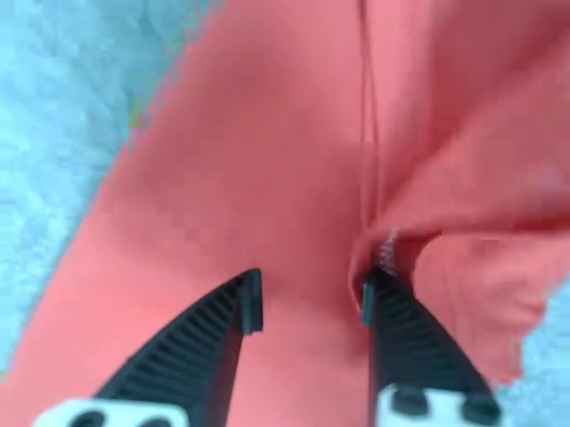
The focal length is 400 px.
Looking at this photo, what's the depth of the surface at (151, 247)? 5.8 in
the camera and the red shirt seen at (250, 178) less than 2 in apart? Write 1 for yes and 0 for no. 0
Which has the larger depth value, the surface at (346, 90) or the surface at (530, 378)? the surface at (530, 378)
Tell me how far it is between the red shirt seen at (250, 178) and the surface at (230, 78). 1.3 in
Determine the distance from the surface at (346, 90) to the surface at (151, 247). 3.4 in
The surface at (517, 172) — depth? 4.8 in
